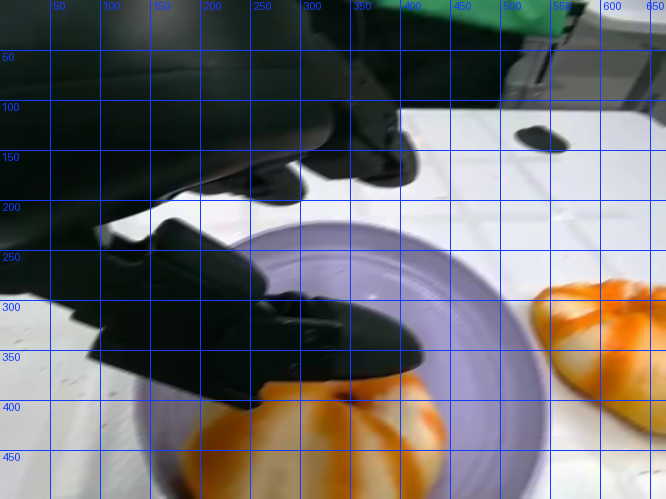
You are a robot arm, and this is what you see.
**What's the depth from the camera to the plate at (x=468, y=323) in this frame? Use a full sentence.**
The z-distance from the camera to the plate at (x=468, y=323) is 24.1 centimetres.

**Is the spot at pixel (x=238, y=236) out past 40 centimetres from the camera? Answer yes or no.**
No

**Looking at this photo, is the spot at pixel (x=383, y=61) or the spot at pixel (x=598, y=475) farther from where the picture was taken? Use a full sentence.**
When the spot at pixel (x=383, y=61) and the spot at pixel (x=598, y=475) are compared by camera distance, the farther is the spot at pixel (x=383, y=61).

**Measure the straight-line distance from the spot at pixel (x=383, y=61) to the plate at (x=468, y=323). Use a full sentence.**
A string stretched from the spot at pixel (x=383, y=61) to the plate at (x=468, y=323) would measure 51.4 centimetres.

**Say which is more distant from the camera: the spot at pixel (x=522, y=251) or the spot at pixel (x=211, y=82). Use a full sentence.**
Looking at the spot at pixel (x=522, y=251) and the spot at pixel (x=211, y=82), the one further back is the spot at pixel (x=522, y=251).

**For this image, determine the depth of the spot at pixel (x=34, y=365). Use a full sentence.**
The distance from the camera to the spot at pixel (x=34, y=365) is 21.5 centimetres.

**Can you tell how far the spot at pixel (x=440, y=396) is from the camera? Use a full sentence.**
By my estimate, the spot at pixel (x=440, y=396) is 21.4 centimetres from the camera.

